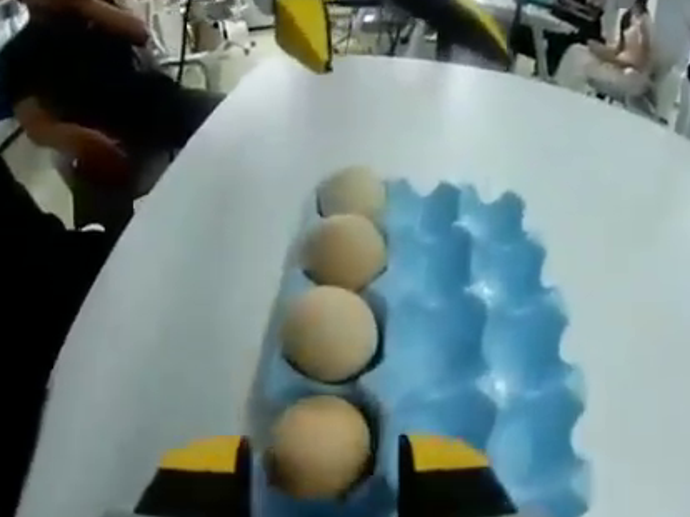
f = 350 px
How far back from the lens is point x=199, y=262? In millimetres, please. About 220 millimetres.
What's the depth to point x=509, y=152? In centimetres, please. It's about 31.3 centimetres away.
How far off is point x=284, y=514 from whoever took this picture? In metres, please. Somewhere near 0.104 metres.
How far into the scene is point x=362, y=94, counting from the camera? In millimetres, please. It's roughly 396 millimetres from the lens.
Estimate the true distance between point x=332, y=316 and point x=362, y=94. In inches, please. roughly 13.6 inches
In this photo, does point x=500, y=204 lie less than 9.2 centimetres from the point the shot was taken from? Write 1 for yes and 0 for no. 0
